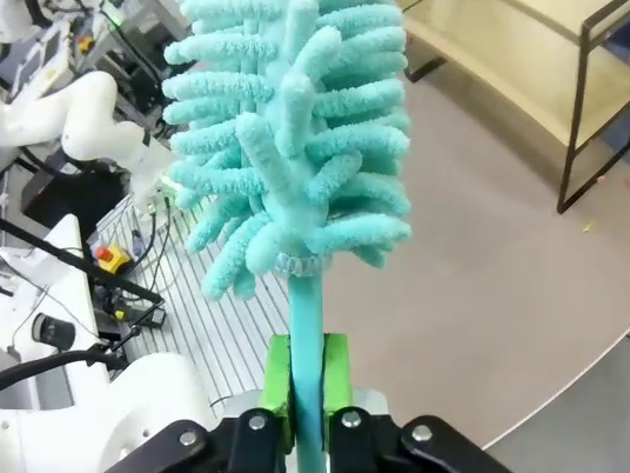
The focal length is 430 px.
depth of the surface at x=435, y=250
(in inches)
About 25.8 inches from the camera.
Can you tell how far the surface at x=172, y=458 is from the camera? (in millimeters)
I'd say 84 millimeters.
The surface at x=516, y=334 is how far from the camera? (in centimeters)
I'd estimate 55.2 centimeters.
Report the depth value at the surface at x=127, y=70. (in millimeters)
2679 millimeters from the camera.
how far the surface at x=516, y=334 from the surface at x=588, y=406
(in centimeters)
The distance is about 93.2 centimeters.
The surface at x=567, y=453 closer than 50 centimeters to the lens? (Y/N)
N
